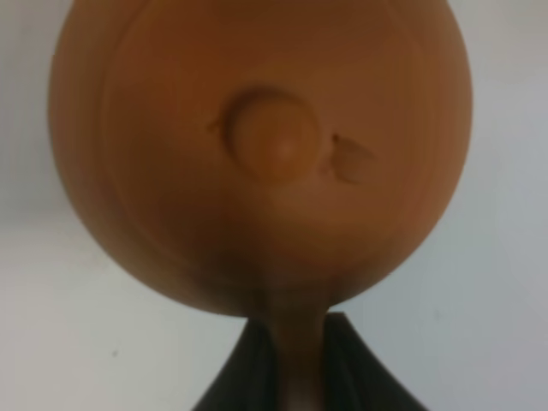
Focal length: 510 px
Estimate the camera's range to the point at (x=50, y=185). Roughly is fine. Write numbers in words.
one hundred seventy-four millimetres
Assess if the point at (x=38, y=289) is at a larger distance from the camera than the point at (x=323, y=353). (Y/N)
Y
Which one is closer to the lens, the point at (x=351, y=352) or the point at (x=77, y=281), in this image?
the point at (x=351, y=352)
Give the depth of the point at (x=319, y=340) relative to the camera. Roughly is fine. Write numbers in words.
one hundred eight millimetres
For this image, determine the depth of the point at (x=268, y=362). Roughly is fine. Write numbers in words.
ninety-six millimetres
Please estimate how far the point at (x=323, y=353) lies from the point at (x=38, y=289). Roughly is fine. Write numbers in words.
one hundred thirty-five millimetres
